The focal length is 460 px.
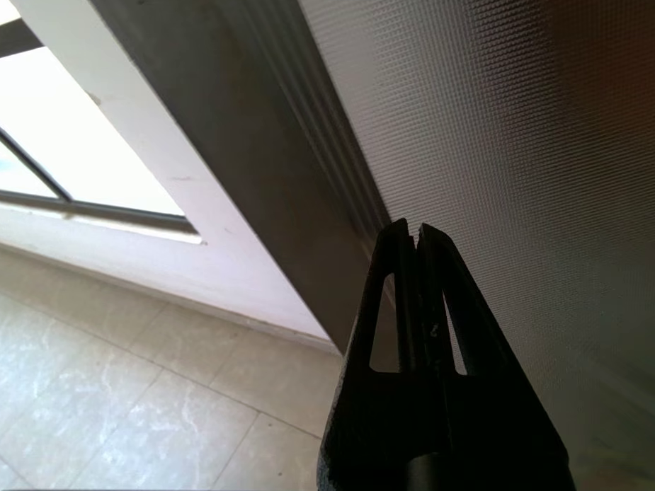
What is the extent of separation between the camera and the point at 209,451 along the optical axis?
1.60 metres

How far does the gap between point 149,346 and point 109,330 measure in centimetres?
32.3

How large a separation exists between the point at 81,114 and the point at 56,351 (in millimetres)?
1364

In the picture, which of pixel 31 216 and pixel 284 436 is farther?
pixel 31 216

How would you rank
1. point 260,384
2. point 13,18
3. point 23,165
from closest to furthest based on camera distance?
1. point 13,18
2. point 260,384
3. point 23,165

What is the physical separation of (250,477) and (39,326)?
1.71 meters

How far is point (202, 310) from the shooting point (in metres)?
2.10

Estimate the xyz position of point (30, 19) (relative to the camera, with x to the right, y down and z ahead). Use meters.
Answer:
(-0.659, -0.505, 1.100)

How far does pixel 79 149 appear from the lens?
172.5cm

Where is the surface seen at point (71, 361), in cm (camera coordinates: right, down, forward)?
(-118.3, 53.9, 226.0)

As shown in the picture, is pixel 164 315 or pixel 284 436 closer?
pixel 284 436

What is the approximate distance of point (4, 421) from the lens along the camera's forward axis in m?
2.15

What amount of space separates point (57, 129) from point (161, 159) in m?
0.68

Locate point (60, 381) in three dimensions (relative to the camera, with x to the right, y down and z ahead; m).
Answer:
(-1.193, 0.615, 2.192)

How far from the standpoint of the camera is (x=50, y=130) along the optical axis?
1.73 meters

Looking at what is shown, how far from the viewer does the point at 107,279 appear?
2621 mm

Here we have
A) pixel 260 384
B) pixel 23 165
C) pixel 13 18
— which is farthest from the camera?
pixel 23 165

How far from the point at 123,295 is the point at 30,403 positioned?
60.6 cm

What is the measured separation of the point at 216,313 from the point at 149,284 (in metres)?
0.47

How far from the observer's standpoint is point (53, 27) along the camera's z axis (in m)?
1.07

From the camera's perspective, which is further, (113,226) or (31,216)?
(31,216)

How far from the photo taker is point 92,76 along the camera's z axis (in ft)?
3.73

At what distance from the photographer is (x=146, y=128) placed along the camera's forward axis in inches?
46.74
